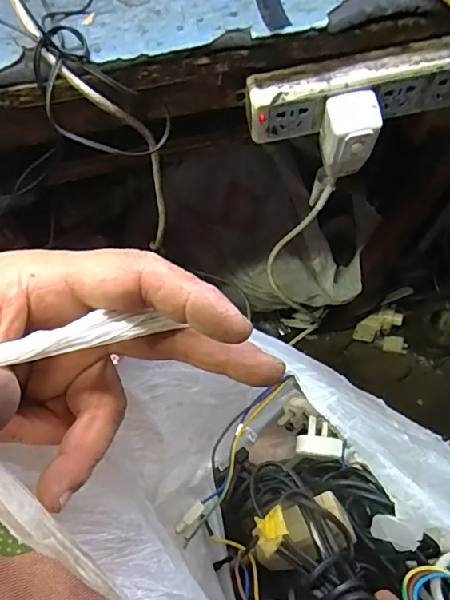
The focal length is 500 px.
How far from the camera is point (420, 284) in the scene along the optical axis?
42.57 inches

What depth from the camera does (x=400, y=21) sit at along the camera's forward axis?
0.366 metres

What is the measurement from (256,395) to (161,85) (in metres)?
0.246

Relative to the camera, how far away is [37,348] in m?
0.170

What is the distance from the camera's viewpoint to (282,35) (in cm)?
35.6

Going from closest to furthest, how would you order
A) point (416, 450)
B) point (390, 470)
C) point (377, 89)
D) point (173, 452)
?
point (390, 470), point (416, 450), point (173, 452), point (377, 89)

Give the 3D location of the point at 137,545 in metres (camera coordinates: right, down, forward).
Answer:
(-0.045, 0.127, 0.248)

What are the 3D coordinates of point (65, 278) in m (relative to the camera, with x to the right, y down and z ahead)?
(-0.059, -0.007, 0.193)

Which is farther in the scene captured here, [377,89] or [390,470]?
[377,89]

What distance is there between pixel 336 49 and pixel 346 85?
2.4 cm

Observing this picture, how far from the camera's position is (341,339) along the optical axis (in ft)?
3.603

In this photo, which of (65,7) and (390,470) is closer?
(390,470)

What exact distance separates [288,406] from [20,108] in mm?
333

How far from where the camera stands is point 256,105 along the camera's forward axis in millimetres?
381

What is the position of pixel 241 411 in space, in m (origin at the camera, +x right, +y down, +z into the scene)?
(0.015, 0.092, 0.399)

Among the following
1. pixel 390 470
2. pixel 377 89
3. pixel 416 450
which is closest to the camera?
pixel 390 470

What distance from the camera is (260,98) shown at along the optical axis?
0.381 meters

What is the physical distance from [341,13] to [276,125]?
8.3 cm

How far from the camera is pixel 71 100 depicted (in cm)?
37.7

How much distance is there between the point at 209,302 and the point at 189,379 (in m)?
0.141

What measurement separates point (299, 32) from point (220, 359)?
0.254 meters

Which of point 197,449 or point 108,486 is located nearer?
point 108,486

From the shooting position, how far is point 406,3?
0.363m
